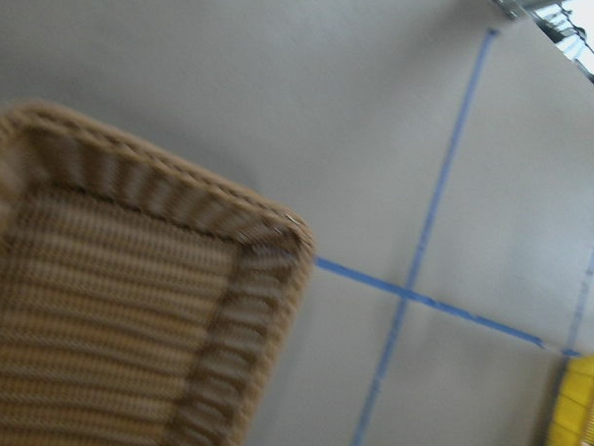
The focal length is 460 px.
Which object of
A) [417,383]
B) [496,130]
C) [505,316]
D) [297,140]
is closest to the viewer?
[297,140]

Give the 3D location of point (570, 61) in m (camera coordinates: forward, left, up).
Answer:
(0.673, -0.404, 0.238)

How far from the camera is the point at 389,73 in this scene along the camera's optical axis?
489mm

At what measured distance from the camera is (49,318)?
32.4cm

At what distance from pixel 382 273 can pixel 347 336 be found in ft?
0.261

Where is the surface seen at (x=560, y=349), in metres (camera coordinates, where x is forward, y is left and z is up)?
(0.723, -0.419, -0.201)

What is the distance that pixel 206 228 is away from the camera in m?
0.374

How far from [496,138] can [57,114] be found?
0.516 meters

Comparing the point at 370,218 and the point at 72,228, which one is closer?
the point at 72,228

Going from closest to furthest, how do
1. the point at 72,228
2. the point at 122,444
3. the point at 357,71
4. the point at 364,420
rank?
the point at 72,228 → the point at 122,444 → the point at 357,71 → the point at 364,420

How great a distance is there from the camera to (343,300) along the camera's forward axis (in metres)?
0.480

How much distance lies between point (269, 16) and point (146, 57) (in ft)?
0.396

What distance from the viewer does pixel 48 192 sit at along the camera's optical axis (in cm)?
31.7

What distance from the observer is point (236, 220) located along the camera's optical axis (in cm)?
35.7

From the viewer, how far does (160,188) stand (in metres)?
0.324

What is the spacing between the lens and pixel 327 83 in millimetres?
449

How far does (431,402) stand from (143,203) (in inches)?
17.00

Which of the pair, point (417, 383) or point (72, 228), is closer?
point (72, 228)

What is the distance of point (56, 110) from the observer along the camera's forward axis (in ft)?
0.884

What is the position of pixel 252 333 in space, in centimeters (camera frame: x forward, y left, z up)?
(36.6, 3.6, -8.9)

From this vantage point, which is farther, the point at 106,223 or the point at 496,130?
the point at 496,130

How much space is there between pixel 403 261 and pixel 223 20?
314 millimetres

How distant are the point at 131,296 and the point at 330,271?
0.655 feet
